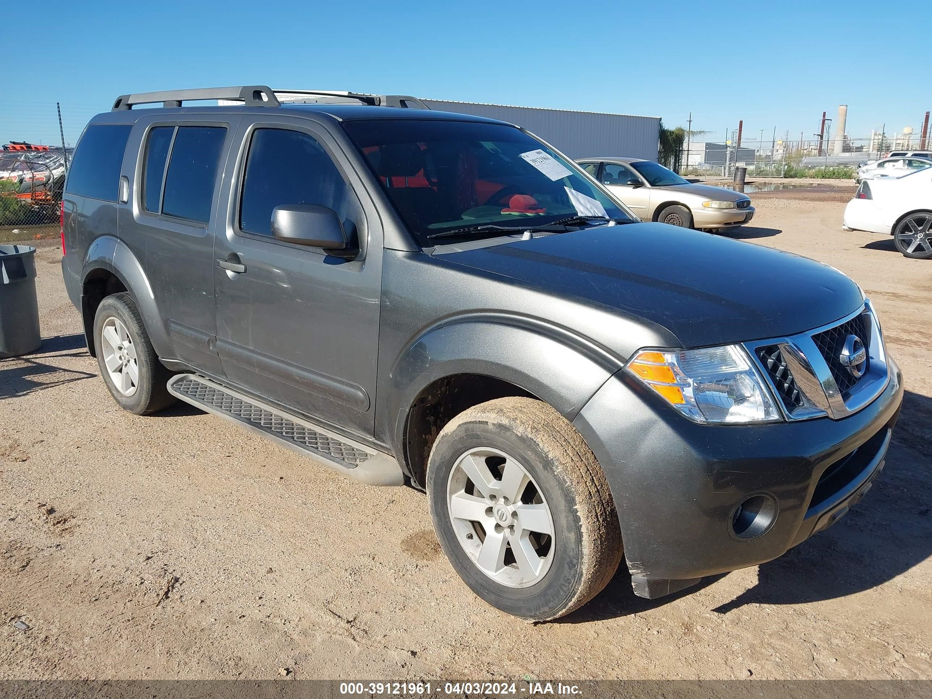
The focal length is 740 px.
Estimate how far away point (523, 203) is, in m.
3.689
